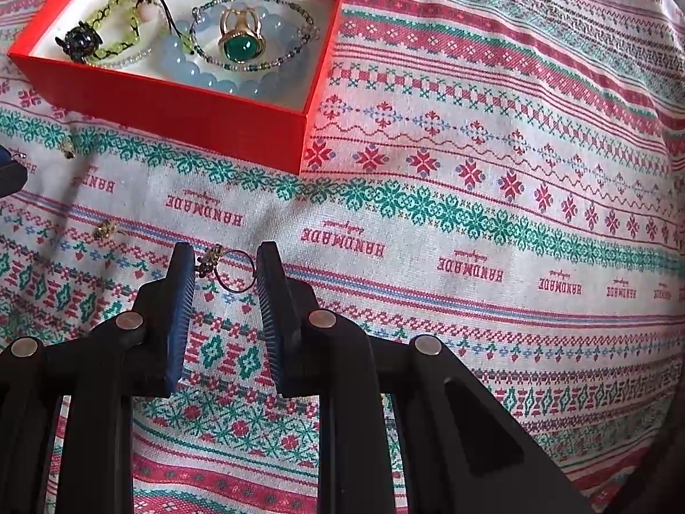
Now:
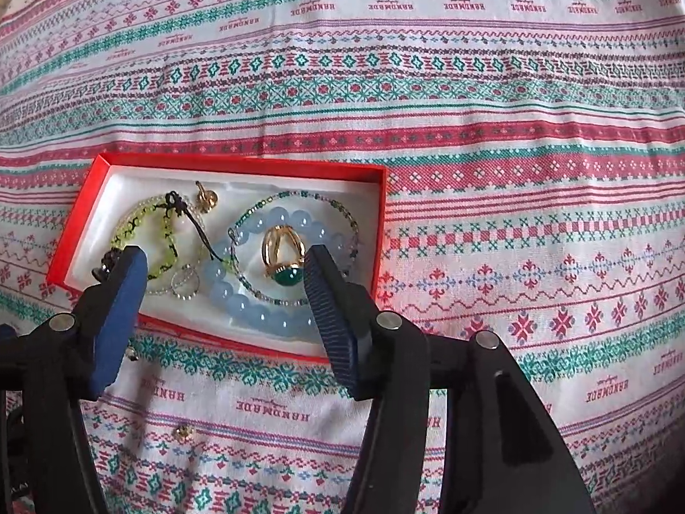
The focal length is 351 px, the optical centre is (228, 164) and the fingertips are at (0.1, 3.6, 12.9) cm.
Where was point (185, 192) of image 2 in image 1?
out of view
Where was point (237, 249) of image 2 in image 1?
[197, 29]
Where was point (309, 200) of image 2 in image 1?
[270, 2]
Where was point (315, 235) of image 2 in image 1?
[272, 25]
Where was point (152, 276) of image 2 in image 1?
[111, 52]
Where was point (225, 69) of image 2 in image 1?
out of view
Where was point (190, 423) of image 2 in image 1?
[114, 221]
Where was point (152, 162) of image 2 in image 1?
out of view
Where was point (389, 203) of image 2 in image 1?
[343, 41]
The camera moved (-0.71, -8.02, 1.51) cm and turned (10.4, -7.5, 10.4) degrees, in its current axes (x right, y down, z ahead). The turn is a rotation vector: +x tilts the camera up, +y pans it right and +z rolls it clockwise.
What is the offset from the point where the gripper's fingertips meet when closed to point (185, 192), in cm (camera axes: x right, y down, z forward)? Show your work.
Match in image 1: out of view, so can't triangulate
Depth ≈ 21.0 cm
Right of the camera = (x - centre x) * depth / focal length = (185 - 228) * 21.0 / 351 = -2.6 cm
Down from the camera = (y - centre y) * depth / focal length = (192 - 164) * 21.0 / 351 = 1.7 cm
Offset = (right, down, depth) - fingertips = (-2.6, 1.7, 21.0) - (0.1, 3.6, 12.9) = (-2.7, -1.9, 8.1) cm
Between the fingers? no
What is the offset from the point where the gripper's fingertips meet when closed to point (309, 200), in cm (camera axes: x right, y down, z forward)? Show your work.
Match in image 1: (270, 2)
Lens distortion: too large to triangulate
Depth ≈ 17.5 cm
Right of the camera = (x - centre x) * depth / focal length = (309 - 228) * 17.5 / 351 = 4.0 cm
Down from the camera = (y - centre y) * depth / focal length = (200 - 164) * 17.5 / 351 = 1.8 cm
Offset = (right, down, depth) - fingertips = (4.0, 1.8, 17.5) - (0.1, 3.6, 12.9) = (3.9, -1.8, 4.6) cm
Between the fingers? no
